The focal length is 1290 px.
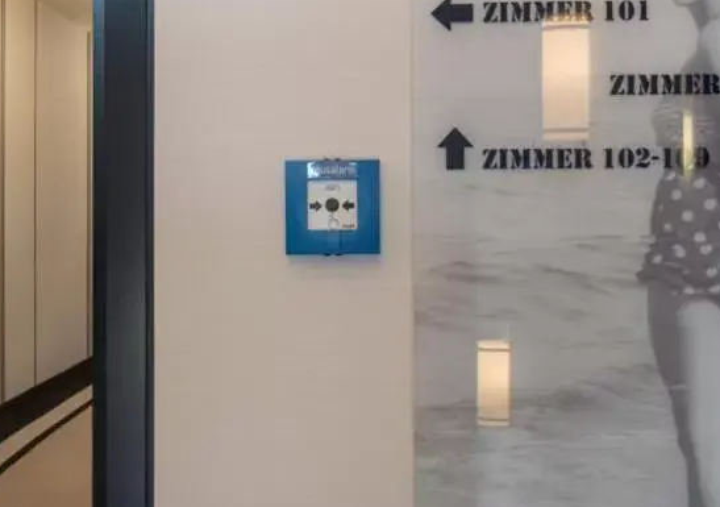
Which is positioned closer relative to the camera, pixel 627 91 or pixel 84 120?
pixel 627 91

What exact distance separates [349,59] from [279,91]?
111 mm

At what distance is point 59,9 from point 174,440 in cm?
763

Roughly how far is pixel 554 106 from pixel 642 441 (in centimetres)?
50

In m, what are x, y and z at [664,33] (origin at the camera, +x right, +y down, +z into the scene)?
(0.43, -0.31, 1.90)

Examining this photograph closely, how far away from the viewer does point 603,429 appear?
1908 mm

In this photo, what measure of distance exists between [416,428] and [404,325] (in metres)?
0.15

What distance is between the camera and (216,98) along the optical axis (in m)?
1.87

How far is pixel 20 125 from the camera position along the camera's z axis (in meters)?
8.04

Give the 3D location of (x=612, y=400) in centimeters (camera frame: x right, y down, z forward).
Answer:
(36, 21, 191)

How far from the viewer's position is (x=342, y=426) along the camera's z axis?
1891 millimetres

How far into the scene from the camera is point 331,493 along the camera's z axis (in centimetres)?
189

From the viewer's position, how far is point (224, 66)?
187cm

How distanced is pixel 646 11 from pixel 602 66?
0.33 feet

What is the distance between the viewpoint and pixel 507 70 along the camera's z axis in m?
1.89

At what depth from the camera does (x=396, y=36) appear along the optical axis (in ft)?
6.19

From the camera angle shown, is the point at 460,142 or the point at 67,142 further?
the point at 67,142

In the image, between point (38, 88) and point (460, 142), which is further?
point (38, 88)

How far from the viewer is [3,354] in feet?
25.1

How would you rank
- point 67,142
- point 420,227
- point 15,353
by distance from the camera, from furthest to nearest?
point 67,142
point 15,353
point 420,227

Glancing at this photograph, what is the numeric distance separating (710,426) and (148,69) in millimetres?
962

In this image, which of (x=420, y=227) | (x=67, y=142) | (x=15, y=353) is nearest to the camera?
(x=420, y=227)

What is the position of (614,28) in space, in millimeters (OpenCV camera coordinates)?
(360, -322, 1897)
